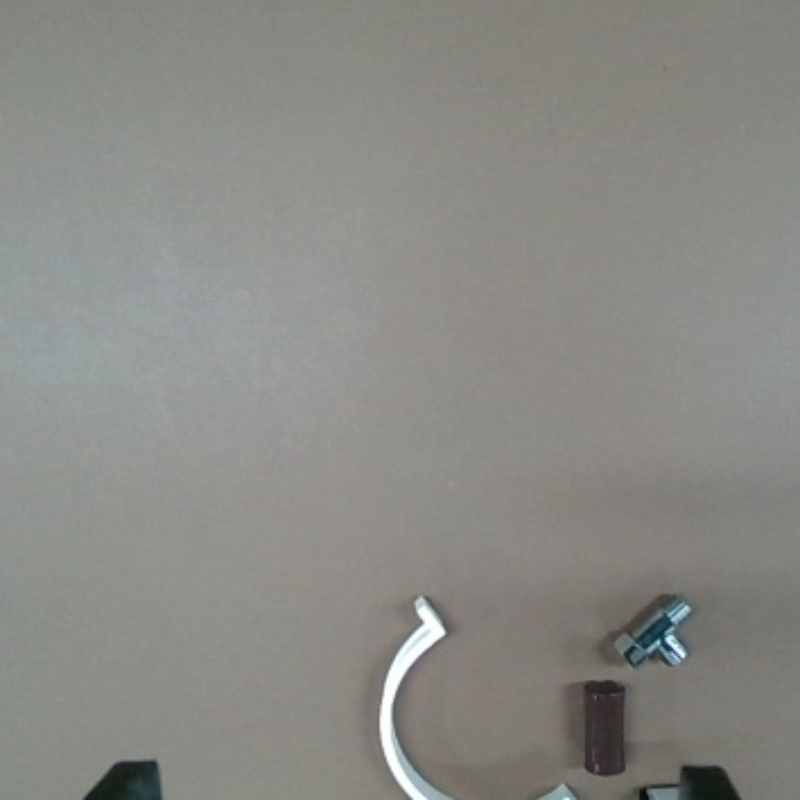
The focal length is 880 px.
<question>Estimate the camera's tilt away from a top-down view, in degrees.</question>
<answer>around 2 degrees</answer>
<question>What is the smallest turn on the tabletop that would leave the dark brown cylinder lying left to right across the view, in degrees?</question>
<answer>around 89 degrees</answer>
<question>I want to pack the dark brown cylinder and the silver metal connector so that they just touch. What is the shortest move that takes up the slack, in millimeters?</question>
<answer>around 16 millimeters</answer>
